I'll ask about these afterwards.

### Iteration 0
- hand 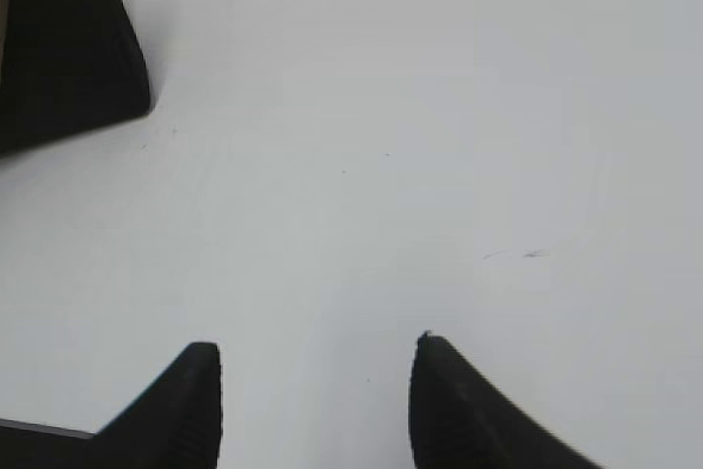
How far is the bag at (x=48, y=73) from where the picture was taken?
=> 0.41 metres

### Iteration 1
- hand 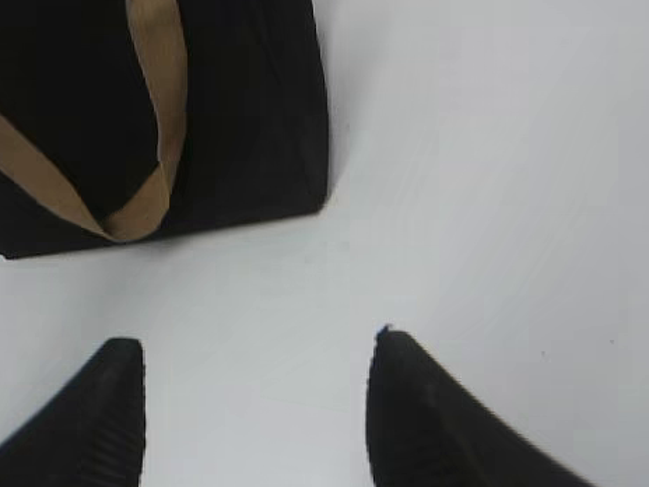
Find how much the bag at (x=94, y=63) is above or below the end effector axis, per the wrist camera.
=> 0.01 metres up
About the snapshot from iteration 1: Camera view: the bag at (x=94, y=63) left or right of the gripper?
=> left
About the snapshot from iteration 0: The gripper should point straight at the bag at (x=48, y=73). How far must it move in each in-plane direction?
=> 0.18 metres to the left; 0.02 metres up
